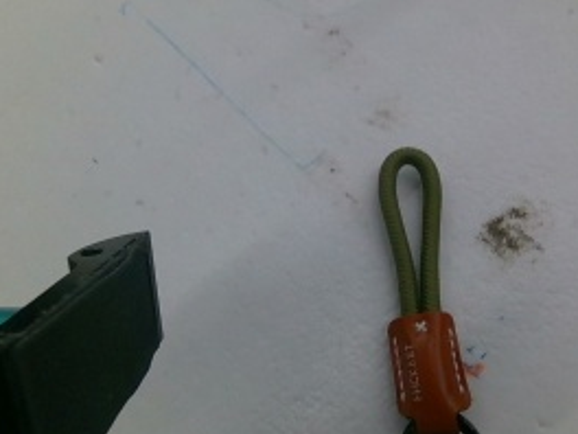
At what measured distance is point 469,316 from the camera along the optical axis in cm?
16.9

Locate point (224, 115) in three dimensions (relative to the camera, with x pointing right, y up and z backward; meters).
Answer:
(-0.029, 0.047, -0.225)

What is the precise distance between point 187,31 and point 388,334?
182 millimetres

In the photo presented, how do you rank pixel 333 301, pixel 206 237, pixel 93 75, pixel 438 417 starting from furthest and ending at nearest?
pixel 93 75 > pixel 206 237 > pixel 333 301 > pixel 438 417

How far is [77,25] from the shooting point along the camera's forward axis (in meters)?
0.267

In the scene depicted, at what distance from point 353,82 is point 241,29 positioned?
67 millimetres

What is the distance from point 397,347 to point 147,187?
128mm

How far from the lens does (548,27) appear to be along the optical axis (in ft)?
0.690

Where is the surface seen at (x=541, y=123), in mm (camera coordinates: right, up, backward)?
(108, 40, -192)

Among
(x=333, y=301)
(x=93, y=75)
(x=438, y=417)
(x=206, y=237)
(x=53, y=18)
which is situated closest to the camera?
(x=438, y=417)

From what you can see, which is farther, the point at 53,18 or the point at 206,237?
the point at 53,18

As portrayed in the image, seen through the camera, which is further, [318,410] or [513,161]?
[513,161]

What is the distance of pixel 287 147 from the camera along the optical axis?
21.1 centimetres

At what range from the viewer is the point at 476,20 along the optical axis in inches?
8.63

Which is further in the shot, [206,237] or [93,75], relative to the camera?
[93,75]

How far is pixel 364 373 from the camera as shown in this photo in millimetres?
169

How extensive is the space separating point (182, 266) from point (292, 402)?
7.0cm

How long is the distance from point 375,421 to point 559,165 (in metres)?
0.124

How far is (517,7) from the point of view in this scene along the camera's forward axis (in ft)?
0.715

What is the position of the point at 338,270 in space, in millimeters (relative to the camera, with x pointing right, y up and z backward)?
(20, -21, -185)

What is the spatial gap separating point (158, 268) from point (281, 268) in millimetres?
51

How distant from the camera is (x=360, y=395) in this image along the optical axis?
6.54 inches

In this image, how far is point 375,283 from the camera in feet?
0.592
